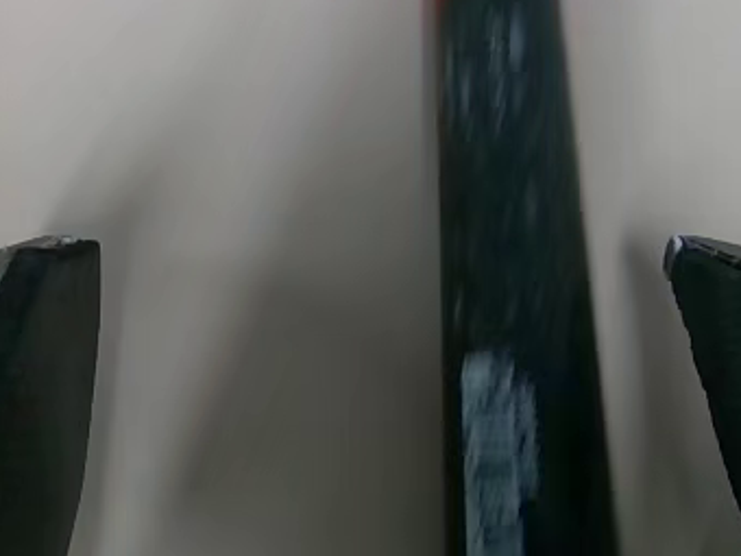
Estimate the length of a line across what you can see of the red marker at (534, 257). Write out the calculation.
Actual size ≈ 1.6 cm
Endpoints: (440, 265), (586, 253)
Size in the image = √((586 − 440)² + (265 − 253)²) = 146 px
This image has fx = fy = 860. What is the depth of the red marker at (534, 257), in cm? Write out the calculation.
Depth = focal length × actual size ÷ size in the image = 860 × 1.6 ÷ 146 = 9.4 cm
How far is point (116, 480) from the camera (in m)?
0.097
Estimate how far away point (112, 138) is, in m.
0.118
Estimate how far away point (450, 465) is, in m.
0.086
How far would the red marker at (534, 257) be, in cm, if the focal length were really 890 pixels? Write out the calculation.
Depth = focal length × actual size ÷ size in the image = 890 × 1.6 ÷ 146 = 9.8 cm
